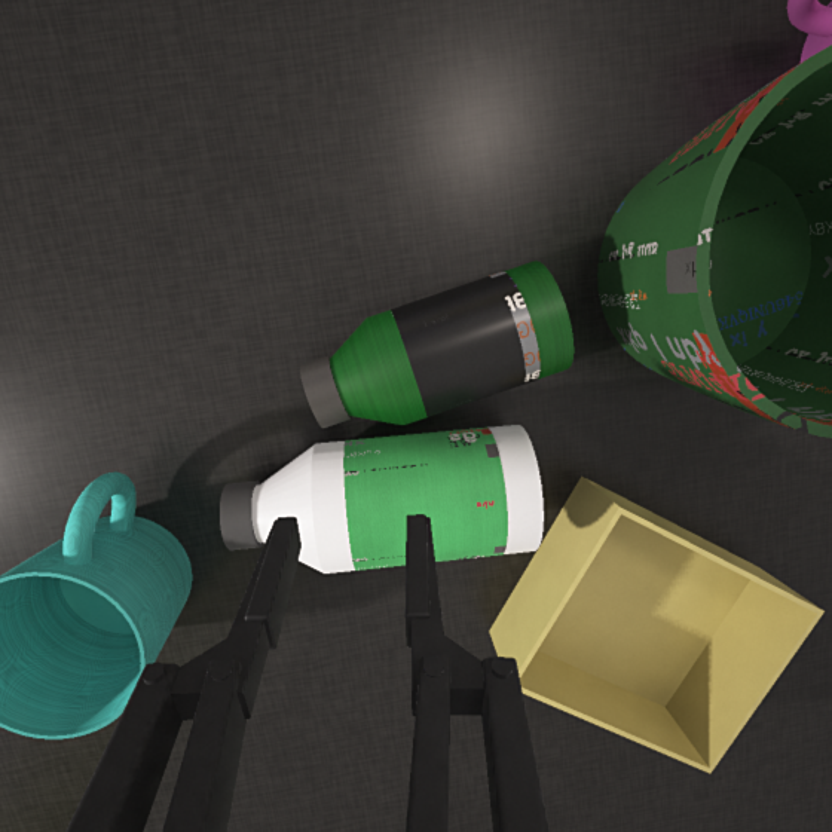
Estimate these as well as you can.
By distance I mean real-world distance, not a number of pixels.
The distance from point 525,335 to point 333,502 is 10 centimetres.
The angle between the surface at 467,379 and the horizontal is 27 deg.
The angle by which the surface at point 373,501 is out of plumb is 69 deg.
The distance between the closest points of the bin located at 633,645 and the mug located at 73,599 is 16 centimetres.
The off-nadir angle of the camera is 12 deg.
